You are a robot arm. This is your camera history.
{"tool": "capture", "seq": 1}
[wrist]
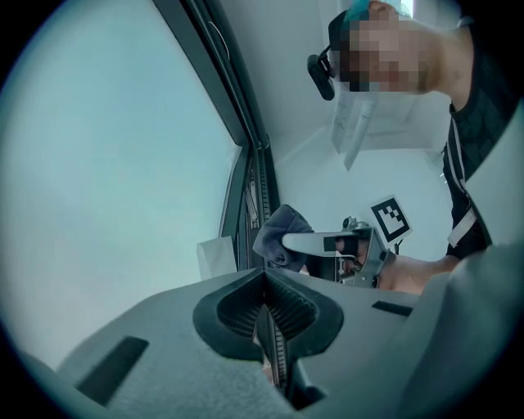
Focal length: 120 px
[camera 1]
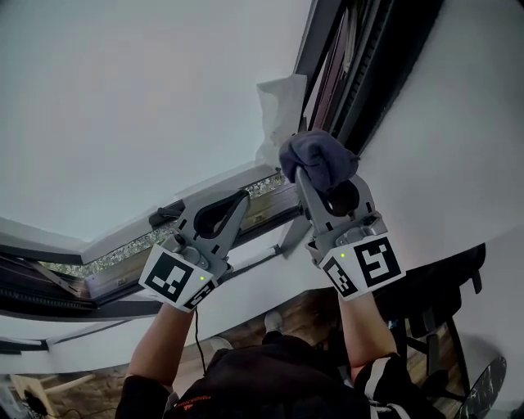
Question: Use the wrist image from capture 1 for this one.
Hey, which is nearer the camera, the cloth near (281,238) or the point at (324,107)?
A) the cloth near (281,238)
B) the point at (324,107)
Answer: A) the cloth near (281,238)

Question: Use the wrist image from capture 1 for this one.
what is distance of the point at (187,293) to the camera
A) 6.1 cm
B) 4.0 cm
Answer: A) 6.1 cm

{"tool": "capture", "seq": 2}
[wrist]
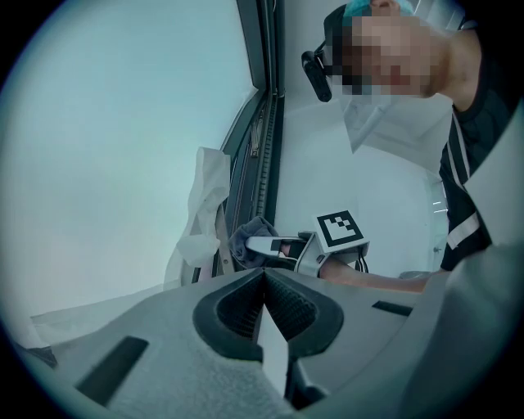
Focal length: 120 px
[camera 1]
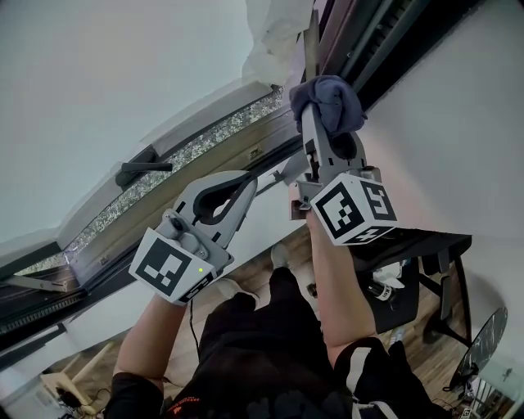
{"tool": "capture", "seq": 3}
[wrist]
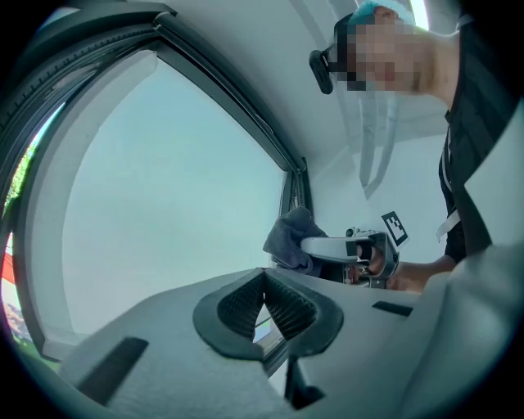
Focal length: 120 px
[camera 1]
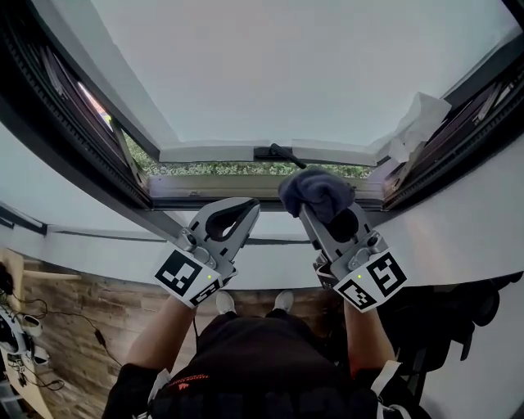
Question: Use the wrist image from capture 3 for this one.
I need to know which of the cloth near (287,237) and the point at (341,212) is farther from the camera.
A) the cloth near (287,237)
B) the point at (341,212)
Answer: B) the point at (341,212)

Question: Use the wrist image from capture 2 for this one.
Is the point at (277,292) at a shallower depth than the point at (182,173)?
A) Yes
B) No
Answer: A) Yes

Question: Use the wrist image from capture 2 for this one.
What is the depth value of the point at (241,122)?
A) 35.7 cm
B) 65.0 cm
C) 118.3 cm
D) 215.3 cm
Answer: A) 35.7 cm

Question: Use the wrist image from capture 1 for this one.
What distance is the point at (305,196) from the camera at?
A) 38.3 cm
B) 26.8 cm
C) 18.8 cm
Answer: A) 38.3 cm

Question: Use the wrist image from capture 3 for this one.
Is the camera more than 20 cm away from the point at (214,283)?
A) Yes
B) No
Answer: B) No

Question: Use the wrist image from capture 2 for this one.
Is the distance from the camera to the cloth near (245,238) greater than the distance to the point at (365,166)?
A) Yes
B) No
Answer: B) No

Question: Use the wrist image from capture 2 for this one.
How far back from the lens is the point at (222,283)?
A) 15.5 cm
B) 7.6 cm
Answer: B) 7.6 cm

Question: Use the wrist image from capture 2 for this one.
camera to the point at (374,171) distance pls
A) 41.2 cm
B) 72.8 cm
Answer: A) 41.2 cm

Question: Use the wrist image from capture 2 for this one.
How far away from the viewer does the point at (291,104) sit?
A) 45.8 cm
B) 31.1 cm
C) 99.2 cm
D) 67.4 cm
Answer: A) 45.8 cm

